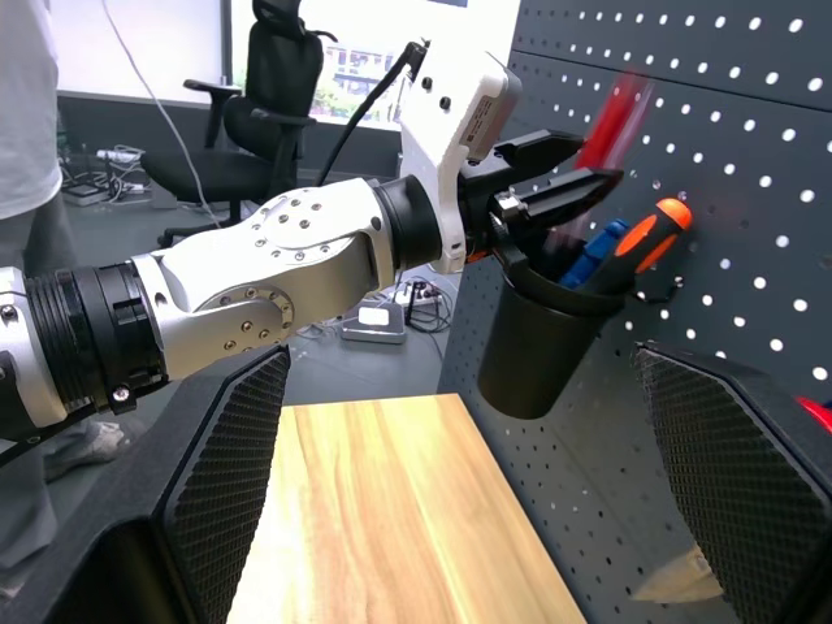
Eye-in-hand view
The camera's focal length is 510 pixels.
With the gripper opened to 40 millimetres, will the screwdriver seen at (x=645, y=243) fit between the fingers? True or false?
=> true
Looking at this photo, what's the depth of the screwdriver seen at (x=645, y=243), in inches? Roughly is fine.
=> 12
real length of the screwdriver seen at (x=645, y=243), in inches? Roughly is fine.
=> 3
